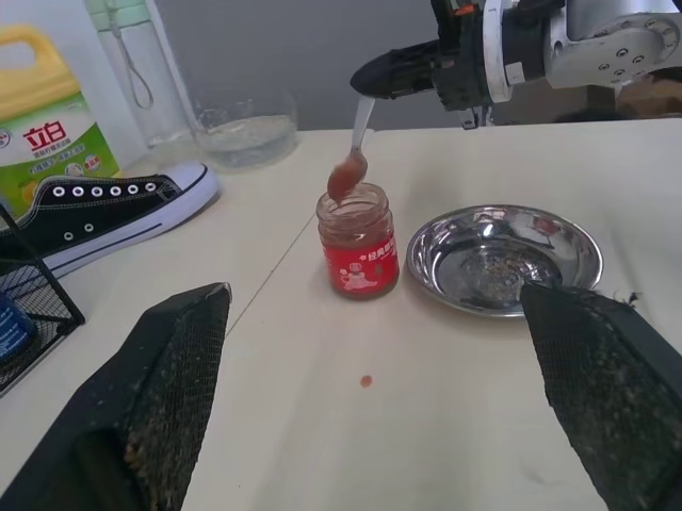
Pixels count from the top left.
Q: Is the spot at pixel <380, 421> more remote from the camera than the spot at pixel <370, 214>? Return a boolean.
A: False
Q: Which is nearer to us in this shot, the spot at pixel <620, 243> or the spot at pixel <598, 76>? Reply in plain English.
A: Comparing the spot at pixel <620, 243> and the spot at pixel <598, 76>, the smaller distance from the camera belongs to the spot at pixel <598, 76>.
Q: How far from the spot at pixel <416, 447> is the spot at pixel <380, 421>? A rough figure will do. Reply in plain English.
A: Measured in 3D, the distance from the spot at pixel <380, 421> to the spot at pixel <416, 447> is 26 mm.
Q: How far back from the lens is the spot at pixel <416, 447>? A rough figure will do. Reply in plain English.
A: The spot at pixel <416, 447> has a depth from the camera of 236 mm.
Q: In this picture, how far from the camera is the spot at pixel <476, 52>? A rough figure will do. Reply in plain English.
A: In this image, the depth of the spot at pixel <476, 52> is roughly 265 mm.
Q: How far off is the spot at pixel <598, 76> from the spot at pixel <41, 325>? A rough figure will do. Reply in plain English.
A: The distance from the spot at pixel <41, 325> to the spot at pixel <598, 76> is 479 mm.
Q: how far away is the spot at pixel <476, 52> from the spot at pixel <370, 214>
A rough figure will do. Reply in plain English.
A: Straight-line distance, the spot at pixel <370, 214> to the spot at pixel <476, 52>: 125 mm.
